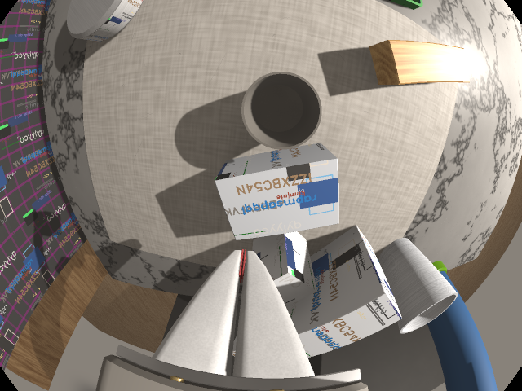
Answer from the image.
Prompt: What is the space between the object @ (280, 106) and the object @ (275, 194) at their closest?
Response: 0.9 centimeters

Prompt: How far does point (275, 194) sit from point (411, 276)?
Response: 17.8 centimeters

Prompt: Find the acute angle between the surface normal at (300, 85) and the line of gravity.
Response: 83 deg

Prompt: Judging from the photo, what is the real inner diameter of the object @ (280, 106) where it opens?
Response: 4.6 centimeters

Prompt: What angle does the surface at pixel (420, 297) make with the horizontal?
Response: 84 deg

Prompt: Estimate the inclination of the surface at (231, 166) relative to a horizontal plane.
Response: 90 deg

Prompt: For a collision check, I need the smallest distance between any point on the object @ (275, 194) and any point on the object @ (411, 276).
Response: 12.1 centimeters

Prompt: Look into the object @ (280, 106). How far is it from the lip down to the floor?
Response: 3.5 centimeters

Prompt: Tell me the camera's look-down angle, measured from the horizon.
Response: 61 deg

